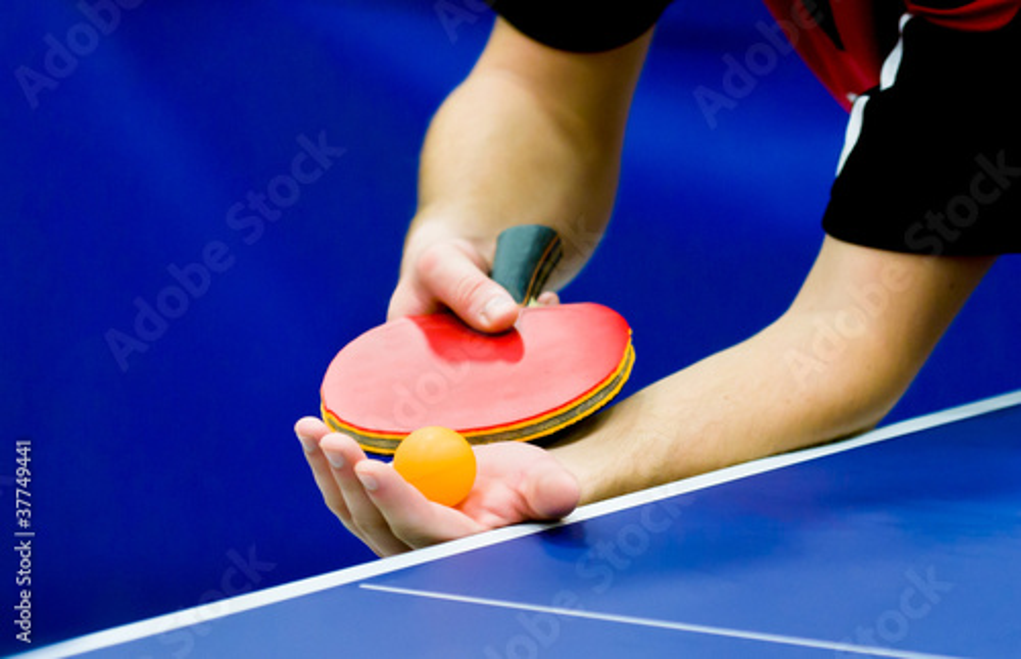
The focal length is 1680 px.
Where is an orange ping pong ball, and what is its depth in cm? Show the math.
Position in the image: (438, 464)
Endpoints: (405, 437), (470, 490)
Size in pixels = √((470 − 405)² + (490 − 437)²) = 84 px
True size ≈ 4.0 cm
Distance from the camera = focal length × true size ÷ size in pixels = 1680 × 4.0 ÷ 84 = 80.0 cm
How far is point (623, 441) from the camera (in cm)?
89.8
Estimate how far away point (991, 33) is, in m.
0.914
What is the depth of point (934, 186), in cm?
92.6
